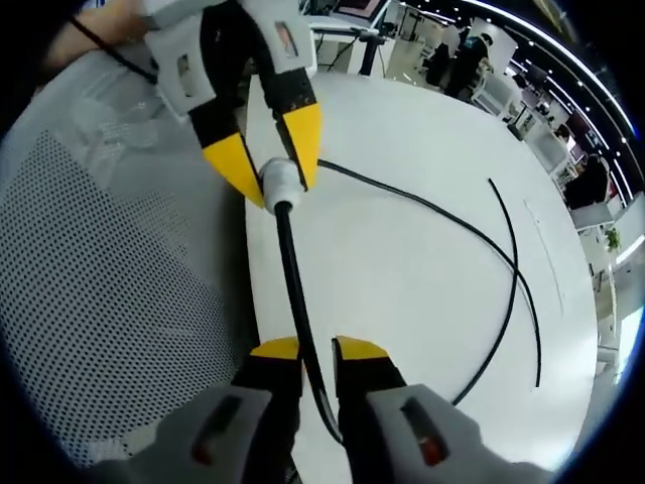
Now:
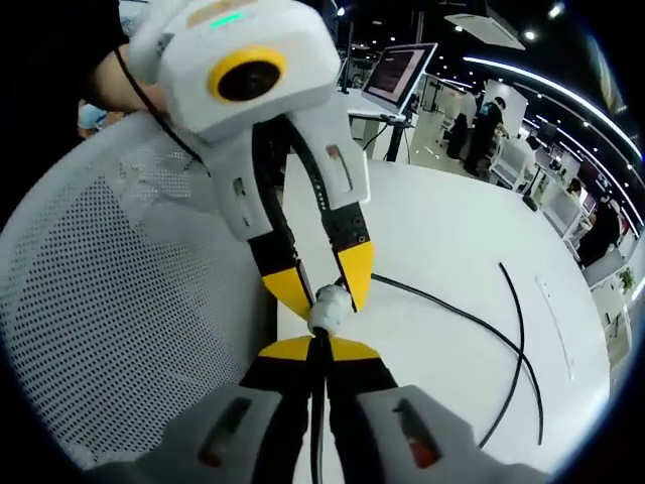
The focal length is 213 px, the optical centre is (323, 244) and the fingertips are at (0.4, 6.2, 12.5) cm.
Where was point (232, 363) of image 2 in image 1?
[211, 303]
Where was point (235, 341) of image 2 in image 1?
[212, 277]
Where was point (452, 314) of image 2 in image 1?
[436, 215]
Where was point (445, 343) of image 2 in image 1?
[431, 245]
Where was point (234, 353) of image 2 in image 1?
[212, 291]
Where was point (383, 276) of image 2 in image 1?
[354, 173]
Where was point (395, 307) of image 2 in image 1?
[369, 203]
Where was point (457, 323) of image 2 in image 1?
[442, 225]
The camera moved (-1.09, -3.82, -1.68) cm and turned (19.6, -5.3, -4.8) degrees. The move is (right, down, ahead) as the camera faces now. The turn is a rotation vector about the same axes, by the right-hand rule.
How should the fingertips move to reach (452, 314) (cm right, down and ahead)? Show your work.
Same point in image 1: (436, 215)
Lens distortion: too large to triangulate
Depth: about 24.9 cm
Right of the camera: about 18.1 cm
Down from the camera: about 9.8 cm
From the fingertips = (right, down, depth) - fingertips = (18.1, 9.8, 24.9) - (0.4, 6.2, 12.5) = (17.7, 3.6, 12.4) cm
Between the fingers? no
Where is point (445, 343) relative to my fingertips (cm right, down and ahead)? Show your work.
Same point in image 1: (431, 245)
Lens distortion: too large to triangulate
Depth: about 21.8 cm
Right of the camera: about 15.7 cm
Down from the camera: about 12.7 cm
From the fingertips = (right, down, depth) - fingertips = (15.7, 12.7, 21.8) - (0.4, 6.2, 12.5) = (15.3, 6.5, 9.3) cm
Between the fingers? no
